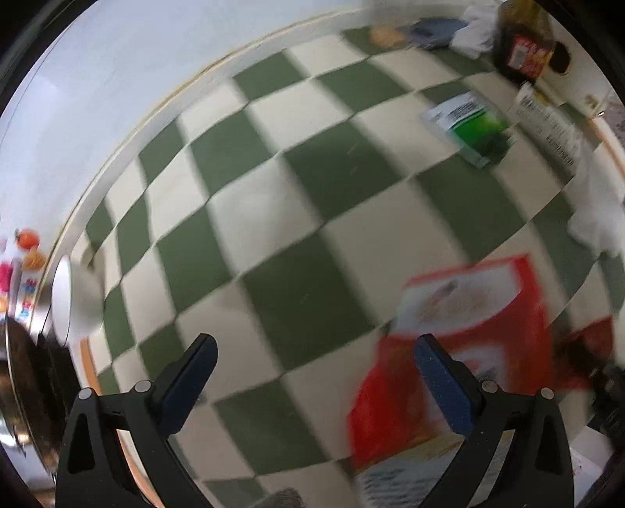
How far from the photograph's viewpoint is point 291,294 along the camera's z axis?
17.7 centimetres

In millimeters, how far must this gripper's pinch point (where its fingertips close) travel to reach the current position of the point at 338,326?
39

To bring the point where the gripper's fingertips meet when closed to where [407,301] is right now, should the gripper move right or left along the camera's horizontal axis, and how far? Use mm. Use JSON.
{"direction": "right", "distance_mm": 64}

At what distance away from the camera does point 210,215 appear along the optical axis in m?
0.20

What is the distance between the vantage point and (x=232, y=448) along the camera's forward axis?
0.548 feet

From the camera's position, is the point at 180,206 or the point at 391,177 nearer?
the point at 391,177

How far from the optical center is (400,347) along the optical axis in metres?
0.14

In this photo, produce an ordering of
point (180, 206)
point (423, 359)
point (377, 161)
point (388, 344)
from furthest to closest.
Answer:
point (180, 206), point (377, 161), point (388, 344), point (423, 359)

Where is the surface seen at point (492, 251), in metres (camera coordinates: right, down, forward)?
(0.133, -0.010, 0.143)

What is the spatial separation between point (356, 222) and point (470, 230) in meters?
0.09

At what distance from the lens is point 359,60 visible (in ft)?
0.67

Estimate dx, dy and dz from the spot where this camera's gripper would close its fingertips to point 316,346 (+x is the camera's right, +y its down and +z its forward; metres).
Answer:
(0.002, 0.024, 0.035)

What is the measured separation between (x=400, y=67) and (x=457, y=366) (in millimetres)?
293

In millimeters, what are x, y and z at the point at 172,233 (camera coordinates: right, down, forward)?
(-146, -31, 214)

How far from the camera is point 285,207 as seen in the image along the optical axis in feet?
0.62

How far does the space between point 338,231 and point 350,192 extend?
34 mm

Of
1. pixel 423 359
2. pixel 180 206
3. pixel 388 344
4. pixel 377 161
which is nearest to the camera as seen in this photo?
pixel 423 359

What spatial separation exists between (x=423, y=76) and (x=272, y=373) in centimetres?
33.0

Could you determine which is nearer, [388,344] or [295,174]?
[388,344]

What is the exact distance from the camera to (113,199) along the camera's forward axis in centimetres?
25.0

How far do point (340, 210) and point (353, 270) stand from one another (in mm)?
48

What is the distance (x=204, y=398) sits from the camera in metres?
0.18

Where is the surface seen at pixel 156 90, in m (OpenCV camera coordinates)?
(-0.200, -0.219, 0.192)

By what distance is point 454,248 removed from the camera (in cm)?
15.3

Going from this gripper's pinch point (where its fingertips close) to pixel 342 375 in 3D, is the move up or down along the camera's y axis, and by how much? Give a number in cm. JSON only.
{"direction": "down", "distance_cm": 4.4}

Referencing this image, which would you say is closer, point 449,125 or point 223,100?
point 449,125

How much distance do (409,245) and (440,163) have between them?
0.08 metres
